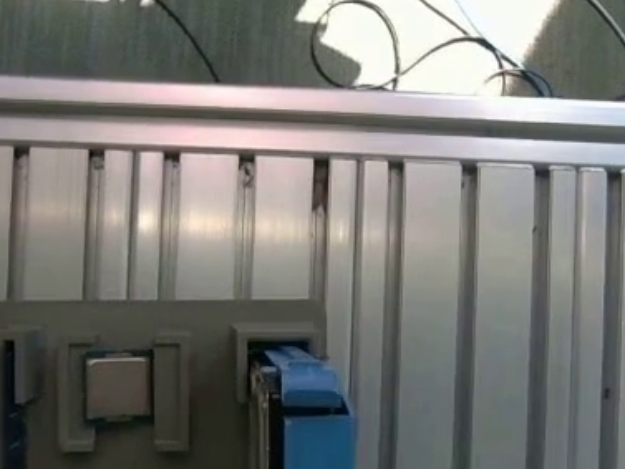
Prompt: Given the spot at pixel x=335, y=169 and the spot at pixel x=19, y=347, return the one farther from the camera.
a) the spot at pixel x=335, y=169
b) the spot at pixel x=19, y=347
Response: a) the spot at pixel x=335, y=169

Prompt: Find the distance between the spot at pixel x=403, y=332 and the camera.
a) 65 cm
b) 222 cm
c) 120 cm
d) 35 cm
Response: d) 35 cm

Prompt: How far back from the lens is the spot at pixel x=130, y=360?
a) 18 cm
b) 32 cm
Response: b) 32 cm

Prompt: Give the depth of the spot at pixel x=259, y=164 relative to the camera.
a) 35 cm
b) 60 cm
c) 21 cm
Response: a) 35 cm

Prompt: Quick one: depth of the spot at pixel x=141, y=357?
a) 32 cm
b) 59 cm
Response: a) 32 cm

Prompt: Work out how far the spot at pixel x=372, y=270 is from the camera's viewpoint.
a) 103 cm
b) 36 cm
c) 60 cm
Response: b) 36 cm

